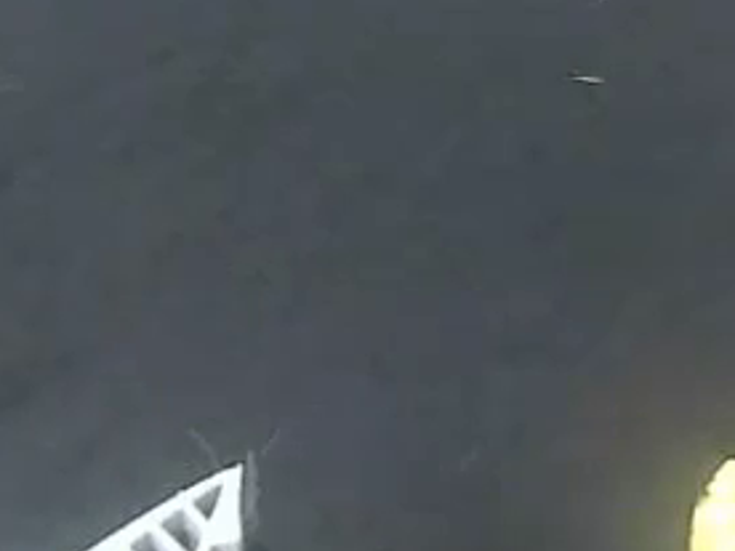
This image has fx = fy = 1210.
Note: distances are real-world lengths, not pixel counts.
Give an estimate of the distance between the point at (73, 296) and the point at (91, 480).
3.9 cm

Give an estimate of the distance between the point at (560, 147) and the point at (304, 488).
10.0 cm

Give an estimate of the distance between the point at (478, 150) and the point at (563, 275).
3.6 cm

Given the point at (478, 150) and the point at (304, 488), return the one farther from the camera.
The point at (478, 150)

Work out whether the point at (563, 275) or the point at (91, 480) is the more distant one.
The point at (563, 275)

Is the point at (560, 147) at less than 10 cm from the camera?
No

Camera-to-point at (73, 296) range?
23.8 cm

